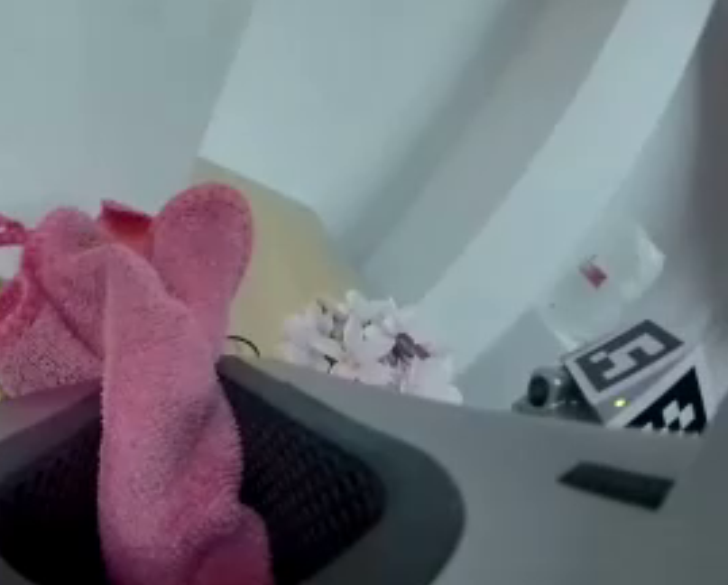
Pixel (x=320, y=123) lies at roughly 102.0 centimetres from the camera.
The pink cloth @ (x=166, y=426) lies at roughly 8.4 centimetres from the camera.
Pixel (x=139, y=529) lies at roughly 8.1 centimetres from the camera.
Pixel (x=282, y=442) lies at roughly 9.1 centimetres from the camera.
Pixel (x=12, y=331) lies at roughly 8.4 centimetres from the camera.
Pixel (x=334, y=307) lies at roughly 42.8 centimetres from the camera.
